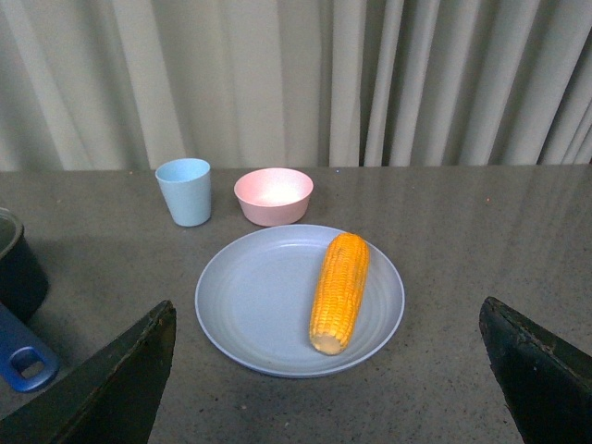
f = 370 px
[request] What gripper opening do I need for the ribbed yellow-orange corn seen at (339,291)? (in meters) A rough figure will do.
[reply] 0.05
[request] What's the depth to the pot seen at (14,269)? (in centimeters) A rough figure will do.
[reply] 38
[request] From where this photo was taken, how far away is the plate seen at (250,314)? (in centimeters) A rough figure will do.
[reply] 40
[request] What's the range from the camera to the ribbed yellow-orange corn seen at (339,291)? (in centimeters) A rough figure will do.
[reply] 37
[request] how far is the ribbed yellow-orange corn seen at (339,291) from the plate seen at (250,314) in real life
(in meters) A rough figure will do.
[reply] 0.10
